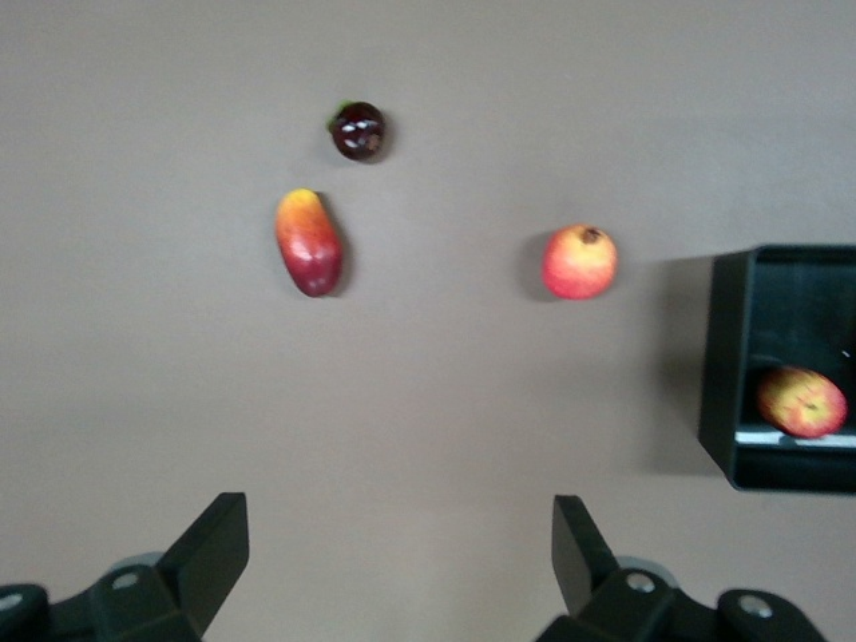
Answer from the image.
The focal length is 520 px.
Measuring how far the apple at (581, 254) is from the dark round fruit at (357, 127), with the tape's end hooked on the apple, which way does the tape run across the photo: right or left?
left
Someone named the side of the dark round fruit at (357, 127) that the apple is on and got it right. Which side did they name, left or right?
right
